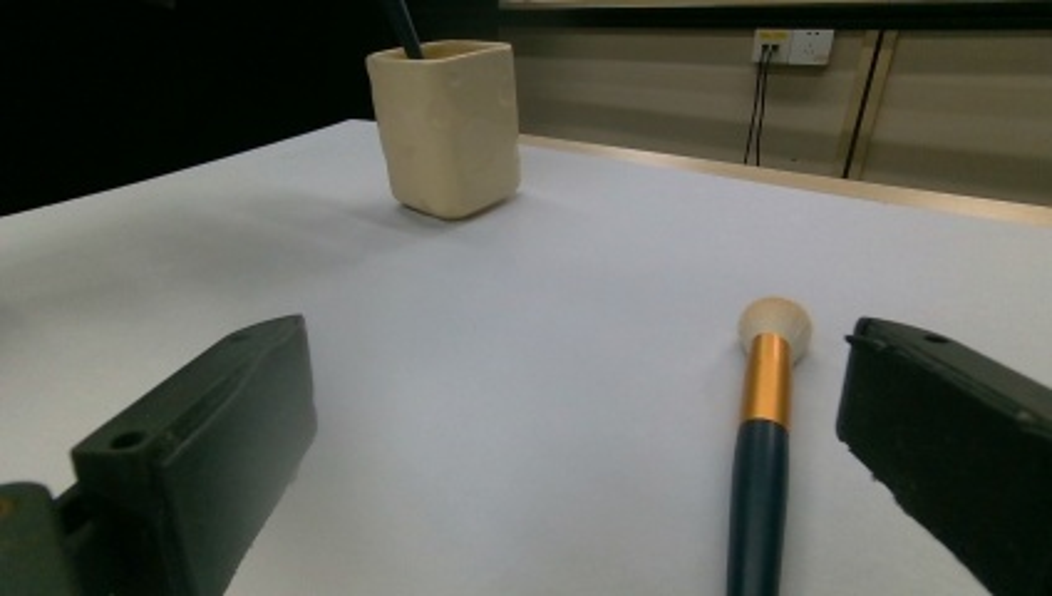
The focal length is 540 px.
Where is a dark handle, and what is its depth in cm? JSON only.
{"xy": [760, 450], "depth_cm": 17.4}
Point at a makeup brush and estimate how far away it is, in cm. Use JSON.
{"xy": [775, 324], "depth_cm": 22.0}
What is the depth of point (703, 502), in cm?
17.6
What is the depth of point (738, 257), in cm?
31.7
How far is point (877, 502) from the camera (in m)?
0.172
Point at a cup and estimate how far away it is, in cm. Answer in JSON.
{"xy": [442, 95], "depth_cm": 33.6}
